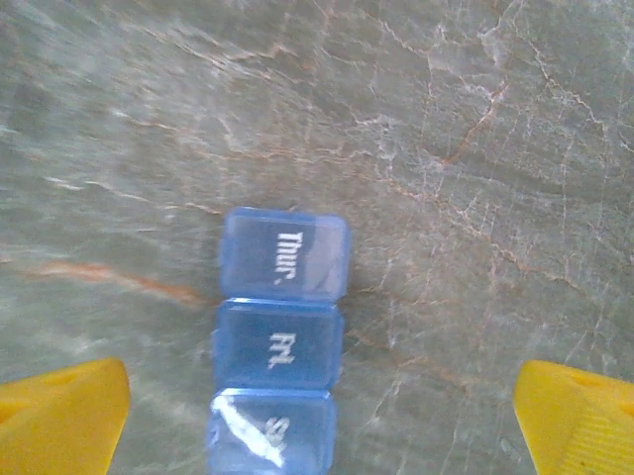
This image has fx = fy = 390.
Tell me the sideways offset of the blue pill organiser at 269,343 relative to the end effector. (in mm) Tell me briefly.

From here, 16 millimetres to the left.

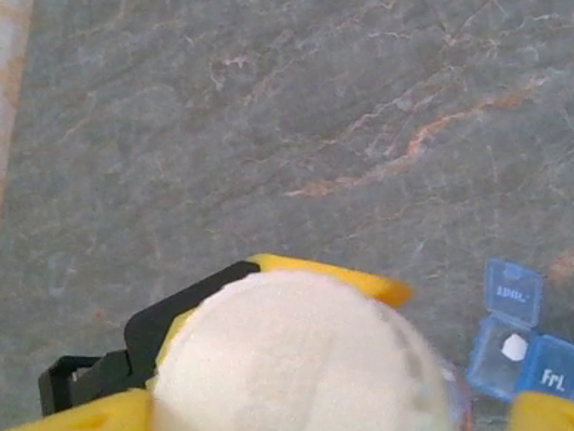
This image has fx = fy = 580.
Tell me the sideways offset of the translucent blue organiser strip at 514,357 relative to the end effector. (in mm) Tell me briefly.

From here, 93 millimetres to the right.

